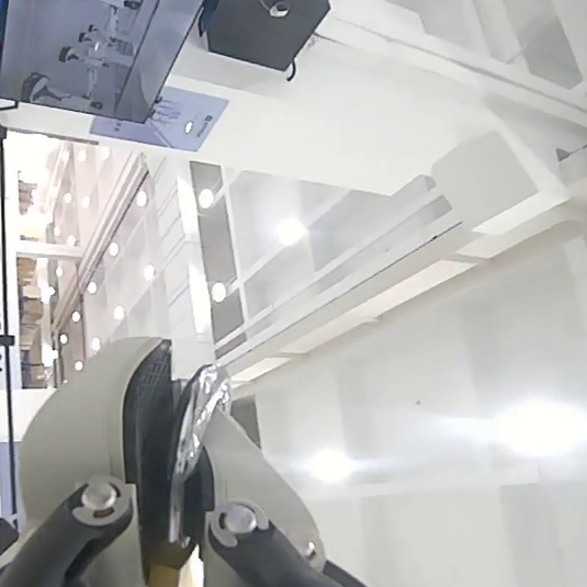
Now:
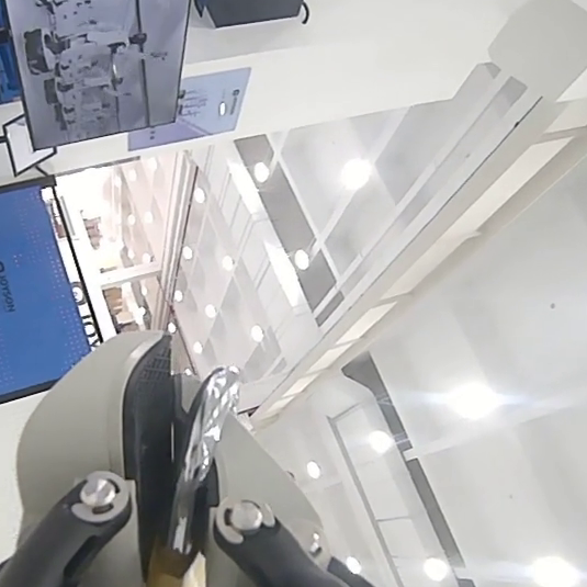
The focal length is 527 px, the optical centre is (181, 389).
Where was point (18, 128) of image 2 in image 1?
out of view
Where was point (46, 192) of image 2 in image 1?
out of view
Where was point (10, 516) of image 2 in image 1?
out of view
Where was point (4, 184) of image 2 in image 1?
out of view
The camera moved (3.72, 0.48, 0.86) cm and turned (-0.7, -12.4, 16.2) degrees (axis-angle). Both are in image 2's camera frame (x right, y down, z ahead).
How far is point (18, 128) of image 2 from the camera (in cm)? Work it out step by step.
In image 1: out of view, so can't triangulate
Depth ~ 282.8 cm
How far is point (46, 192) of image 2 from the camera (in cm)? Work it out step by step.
In image 1: out of view, so can't triangulate
Depth ~ 381.8 cm
